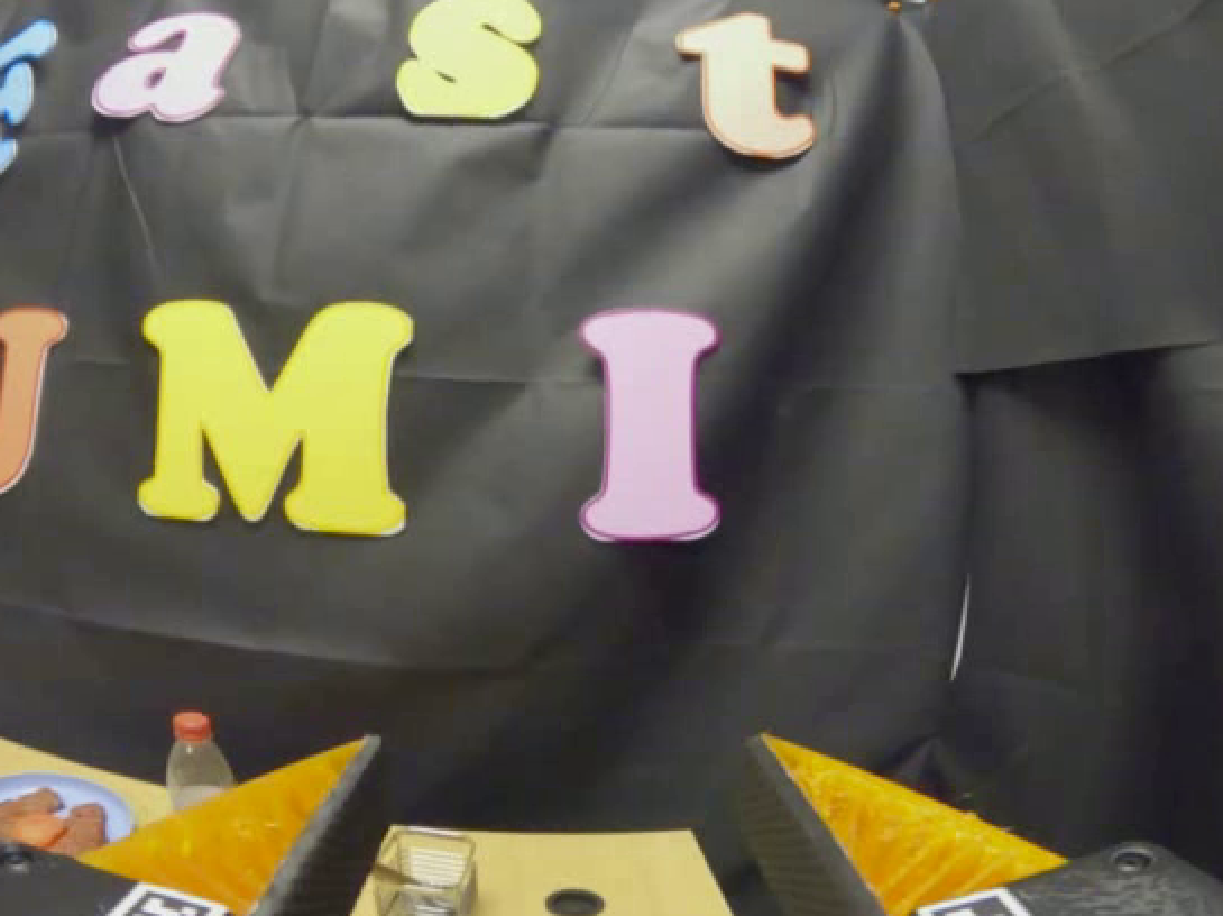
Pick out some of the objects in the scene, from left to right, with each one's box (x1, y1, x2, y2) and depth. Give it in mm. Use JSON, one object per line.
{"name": "pink foam letter", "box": [92, 13, 240, 123], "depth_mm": 807}
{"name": "yellow foam letter", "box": [137, 301, 413, 537], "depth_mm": 832}
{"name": "pink foam letter", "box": [579, 308, 718, 541], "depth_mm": 844}
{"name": "orange foam letter", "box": [675, 13, 815, 159], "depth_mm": 870}

